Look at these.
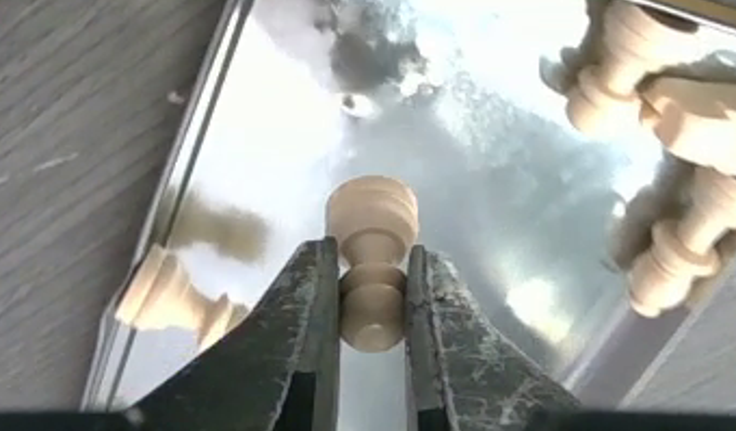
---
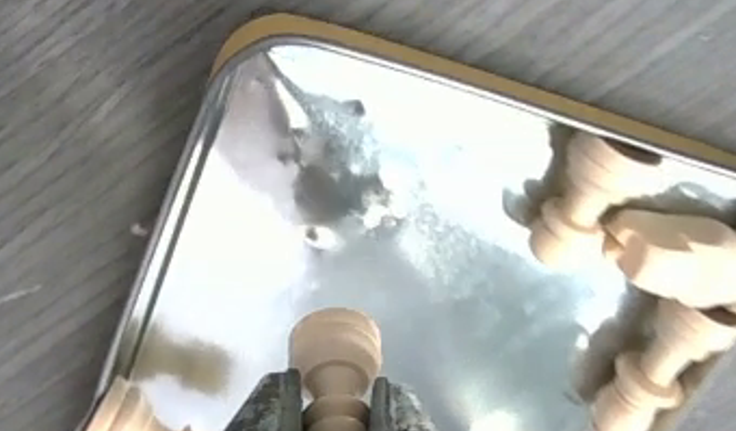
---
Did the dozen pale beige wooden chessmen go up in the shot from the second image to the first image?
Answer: yes
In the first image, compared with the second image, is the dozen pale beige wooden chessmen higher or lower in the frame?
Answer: higher
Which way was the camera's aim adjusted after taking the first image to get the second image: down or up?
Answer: up
